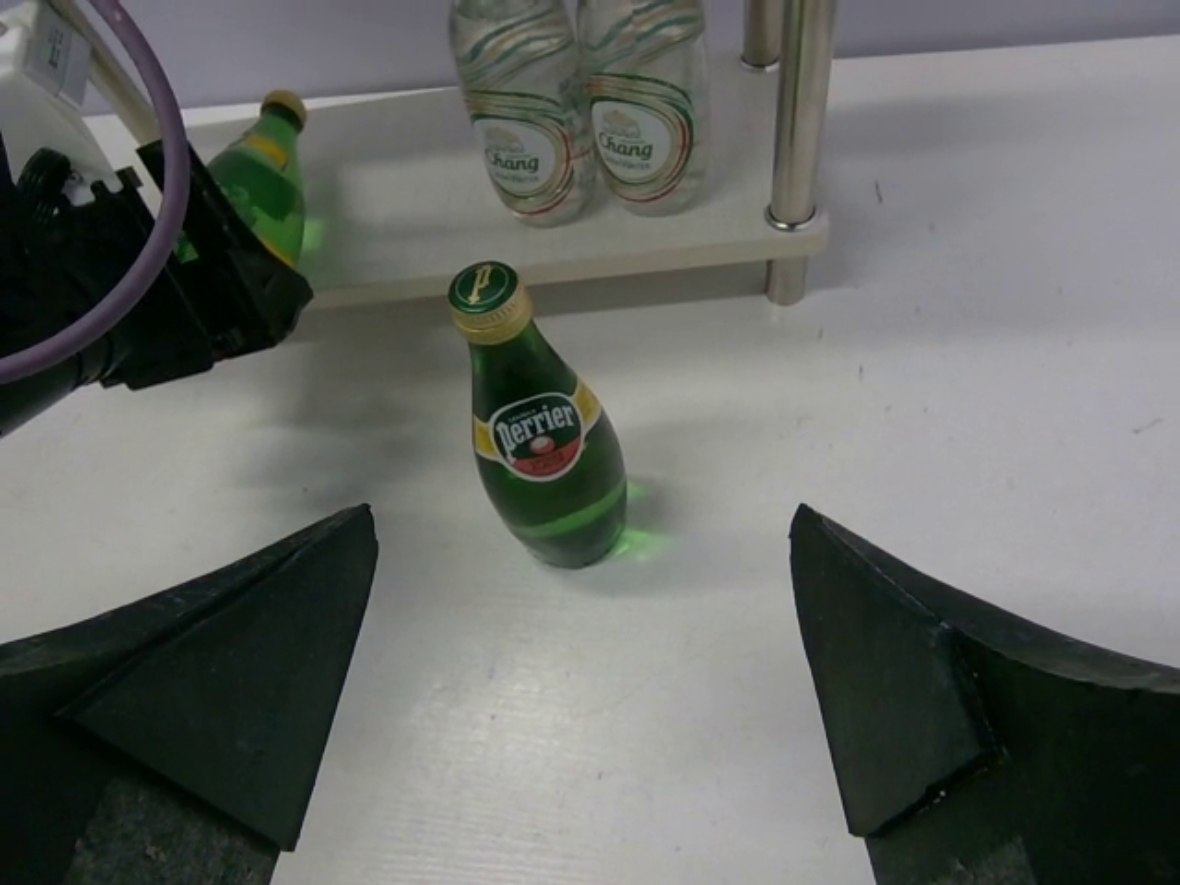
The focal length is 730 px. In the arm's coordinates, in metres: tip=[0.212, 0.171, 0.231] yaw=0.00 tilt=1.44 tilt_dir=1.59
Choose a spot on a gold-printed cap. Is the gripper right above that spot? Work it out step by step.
Gold-printed cap: pixel (489, 299)
Going straight down, the gripper lands at: (679, 733)
Gap right in the picture ~ -0.043 m
Gap up in the picture ~ 0.109 m
Picture right, in the arm's axes = (cos(yaw), sin(yaw)) = (cos(0.00), sin(0.00)) = (1.000, 0.000)
Picture up, in the arm's axes = (-sin(yaw), cos(yaw)) = (0.000, 1.000)
Move = gap right * picture right + gap up * picture up = -0.043 * (1.000, 0.000) + 0.109 * (0.000, 1.000) = (-0.043, 0.109) m
New position = tip + move = (0.212, 0.171) + (-0.043, 0.109) = (0.169, 0.280) m
Length of the move = sqrt((-0.043)**2 + 0.109**2) = 0.117 m
Lined up (within 0.02 m)? 0.117 >= 0.02, so no
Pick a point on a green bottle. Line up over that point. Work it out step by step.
Green bottle: pixel (255, 174)
Going straight down, the gripper lands at: (679, 733)
Gap right in the picture ~ -0.214 m
Gap up in the picture ~ 0.280 m
Picture right, in the arm's axes = (cos(yaw), sin(yaw)) = (cos(0.00), sin(0.00)) = (1.000, 0.000)
Picture up, in the arm's axes = (-sin(yaw), cos(yaw)) = (0.000, 1.000)
Move = gap right * picture right + gap up * picture up = -0.214 * (1.000, 0.000) + 0.280 * (0.000, 1.000) = (-0.214, 0.280) m
New position = tip + move = (0.212, 0.171) + (-0.214, 0.280) = (-0.002, 0.451) m
Length of the move = sqrt((-0.214)**2 + 0.280**2) = 0.352 m
Lined up before moving (within 0.02 m)? 0.352 >= 0.02, so no
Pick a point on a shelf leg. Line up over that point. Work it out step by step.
Shelf leg: pixel (814, 82)
Going straight down, the gripper lands at: (679, 733)
Gap right in the picture ~ 0.090 m
Gap up in the picture ~ 0.261 m
Picture right, in the arm's axes = (cos(yaw), sin(yaw)) = (cos(0.00), sin(0.00)) = (1.000, 0.000)
Picture up, in the arm's axes = (-sin(yaw), cos(yaw)) = (0.000, 1.000)
Move = gap right * picture right + gap up * picture up = 0.090 * (1.000, 0.000) + 0.261 * (0.000, 1.000) = (0.090, 0.261) m
New position = tip + move = (0.212, 0.171) + (0.090, 0.261) = (0.302, 0.432) m
Length of the move = sqrt(0.090**2 + 0.261**2) = 0.276 m
Lined up before moving (within 0.02 m)? 0.276 >= 0.02, so no
